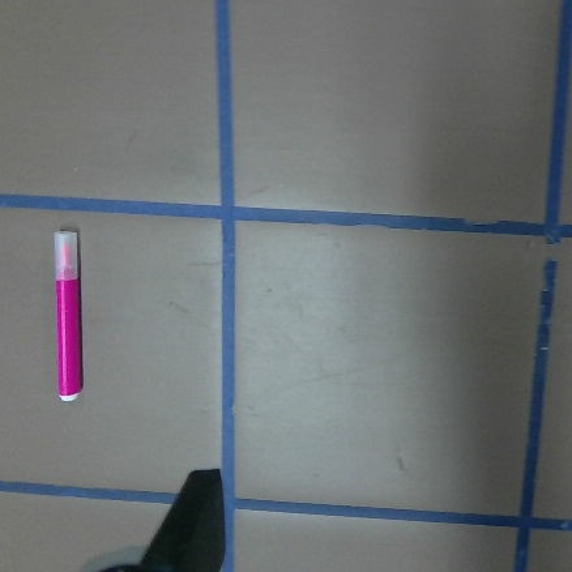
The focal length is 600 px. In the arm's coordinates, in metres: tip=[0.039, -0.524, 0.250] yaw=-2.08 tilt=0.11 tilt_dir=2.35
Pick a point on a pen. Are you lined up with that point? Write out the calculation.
Pen: at (68, 285)
Where the gripper would land: (387, 270)
Gap right in the image ≈ -0.216 m
Gap up in the image ≈ -0.009 m
Image right, in the arm's axes = (cos(yaw), sin(yaw)) = (cos(-2.08), sin(-2.08)) = (-0.487, -0.873)
Image up, in the arm's axes = (-sin(yaw), cos(yaw)) = (0.873, -0.487)
Move = gap right × image right + gap up × image up = -0.216 × (-0.487, -0.873) + (-0.009) × (0.873, -0.487) = (0.097, 0.193) m
New position = tip + move = (0.039, -0.524) + (0.097, 0.193) = (0.136, -0.331) m
Distance to move = √(0.097² + 0.193²) = 0.216 m
Lined up (within 0.02 m)? 0.216 ≥ 0.02, so no
